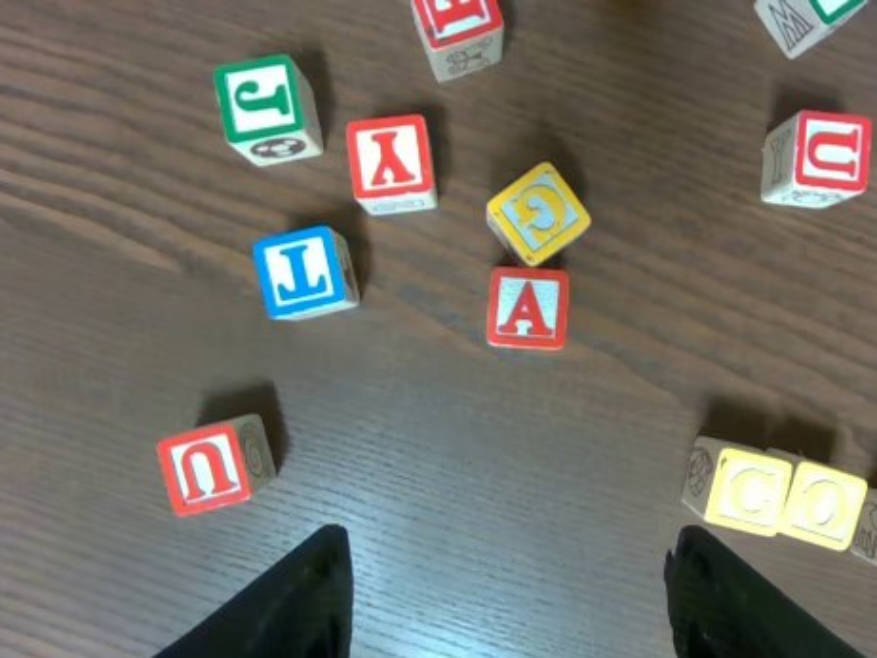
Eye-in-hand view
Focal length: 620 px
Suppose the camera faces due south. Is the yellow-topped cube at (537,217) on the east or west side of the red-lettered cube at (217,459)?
west
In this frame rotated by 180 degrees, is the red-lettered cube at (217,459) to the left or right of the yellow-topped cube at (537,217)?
right
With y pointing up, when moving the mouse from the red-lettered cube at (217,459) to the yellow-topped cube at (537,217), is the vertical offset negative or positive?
positive
